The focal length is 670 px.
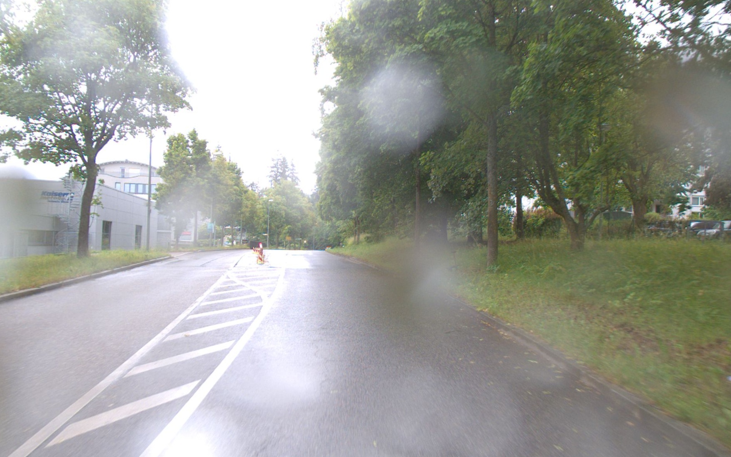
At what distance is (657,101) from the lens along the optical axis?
662 inches

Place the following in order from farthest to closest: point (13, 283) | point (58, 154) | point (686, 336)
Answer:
point (58, 154) > point (13, 283) > point (686, 336)

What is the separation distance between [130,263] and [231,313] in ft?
48.1

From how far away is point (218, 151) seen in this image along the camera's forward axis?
206 ft

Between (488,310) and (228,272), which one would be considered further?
(228,272)

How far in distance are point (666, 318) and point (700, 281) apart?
238cm

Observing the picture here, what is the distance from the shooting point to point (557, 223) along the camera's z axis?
42252 millimetres

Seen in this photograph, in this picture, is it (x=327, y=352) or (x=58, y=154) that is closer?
(x=327, y=352)

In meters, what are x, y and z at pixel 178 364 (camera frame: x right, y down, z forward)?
(-1.98, 1.38, 7.11)

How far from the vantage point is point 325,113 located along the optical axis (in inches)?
1563

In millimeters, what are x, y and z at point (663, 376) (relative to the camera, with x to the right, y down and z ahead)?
(2710, 1283, 6138)

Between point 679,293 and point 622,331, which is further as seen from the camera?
point 679,293

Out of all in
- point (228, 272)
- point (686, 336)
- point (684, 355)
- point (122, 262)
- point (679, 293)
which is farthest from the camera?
point (122, 262)

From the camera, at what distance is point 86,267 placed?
19.6m

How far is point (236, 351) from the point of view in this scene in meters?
7.91

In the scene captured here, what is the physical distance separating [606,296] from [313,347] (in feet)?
18.8

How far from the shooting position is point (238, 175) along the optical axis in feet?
246

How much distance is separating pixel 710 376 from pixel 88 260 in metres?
21.0

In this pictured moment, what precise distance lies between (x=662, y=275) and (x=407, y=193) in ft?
72.4

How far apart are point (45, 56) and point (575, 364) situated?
2085 cm

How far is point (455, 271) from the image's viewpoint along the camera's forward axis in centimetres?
1851

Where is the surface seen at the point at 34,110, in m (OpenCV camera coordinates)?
(-11.50, -3.90, 23.15)

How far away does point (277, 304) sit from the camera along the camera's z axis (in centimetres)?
1263
